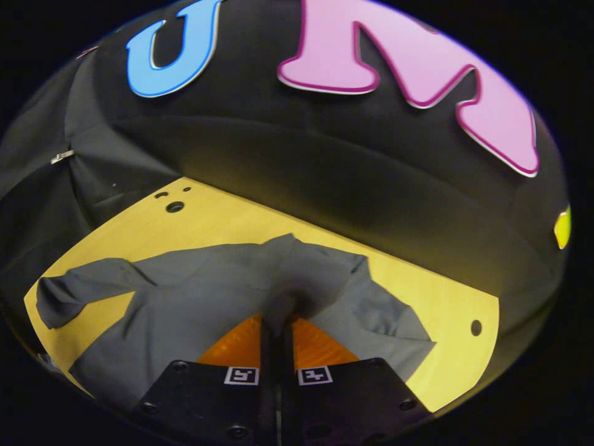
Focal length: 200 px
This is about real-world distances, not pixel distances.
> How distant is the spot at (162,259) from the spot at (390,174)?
41.6 centimeters
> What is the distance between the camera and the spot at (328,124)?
I'd estimate 23.0 centimeters.
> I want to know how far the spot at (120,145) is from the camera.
Roughly 42.0 centimeters from the viewpoint.
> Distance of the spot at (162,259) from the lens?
Around 30.2 centimeters.
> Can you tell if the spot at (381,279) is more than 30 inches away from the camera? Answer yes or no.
no
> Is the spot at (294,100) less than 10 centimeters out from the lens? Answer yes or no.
no
